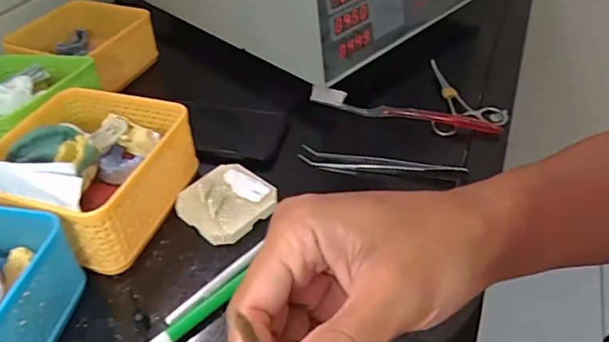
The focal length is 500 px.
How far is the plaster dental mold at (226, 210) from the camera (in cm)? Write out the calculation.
Endpoints: (194, 228), (260, 177)
Physical size ≈ 6.6 cm
Size in the image = √((260 - 194)² + (228 - 177)²) = 83 px
Depth = focal length · physical size / size in the image = 500 · 6.6 / 83 = 39.8 cm
